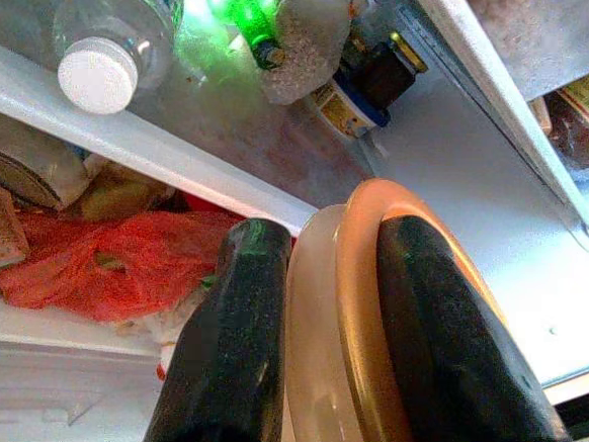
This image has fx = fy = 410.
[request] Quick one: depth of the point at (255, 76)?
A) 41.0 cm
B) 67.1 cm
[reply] A)
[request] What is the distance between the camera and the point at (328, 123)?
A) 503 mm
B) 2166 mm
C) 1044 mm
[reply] A)
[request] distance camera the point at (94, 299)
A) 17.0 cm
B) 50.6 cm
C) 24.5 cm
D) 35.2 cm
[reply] D)
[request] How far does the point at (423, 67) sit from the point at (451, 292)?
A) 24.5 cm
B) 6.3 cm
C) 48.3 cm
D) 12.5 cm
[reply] C)
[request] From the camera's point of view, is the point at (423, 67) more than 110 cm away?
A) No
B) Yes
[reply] A)
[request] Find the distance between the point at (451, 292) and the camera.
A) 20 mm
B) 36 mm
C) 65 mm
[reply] C)
